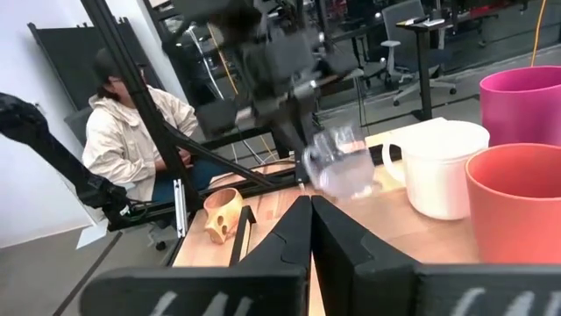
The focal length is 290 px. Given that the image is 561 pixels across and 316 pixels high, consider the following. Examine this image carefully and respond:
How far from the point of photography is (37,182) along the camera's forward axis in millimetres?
3018

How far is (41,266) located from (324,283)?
3.70m

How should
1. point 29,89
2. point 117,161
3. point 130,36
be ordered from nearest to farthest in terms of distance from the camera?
point 117,161 < point 29,89 < point 130,36

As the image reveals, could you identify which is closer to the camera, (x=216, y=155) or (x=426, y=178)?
(x=426, y=178)

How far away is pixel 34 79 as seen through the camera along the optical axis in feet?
9.07

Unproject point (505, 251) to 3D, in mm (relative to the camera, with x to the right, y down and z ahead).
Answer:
(172, 72, 221)

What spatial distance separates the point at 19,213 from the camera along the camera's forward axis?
10.286 feet

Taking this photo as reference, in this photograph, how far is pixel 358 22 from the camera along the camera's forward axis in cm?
350.2

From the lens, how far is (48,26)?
2931mm

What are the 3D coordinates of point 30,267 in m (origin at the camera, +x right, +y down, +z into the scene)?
(-2.535, 1.070, 2.788)

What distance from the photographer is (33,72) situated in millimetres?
2764

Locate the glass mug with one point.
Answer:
(343, 167)

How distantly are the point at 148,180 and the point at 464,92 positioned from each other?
11.213ft

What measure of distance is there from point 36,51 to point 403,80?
13.512ft

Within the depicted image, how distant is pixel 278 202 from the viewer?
72.4cm

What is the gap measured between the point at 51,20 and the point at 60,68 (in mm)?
642

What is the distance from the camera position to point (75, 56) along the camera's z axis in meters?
2.96

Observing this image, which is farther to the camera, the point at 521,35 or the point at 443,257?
the point at 521,35
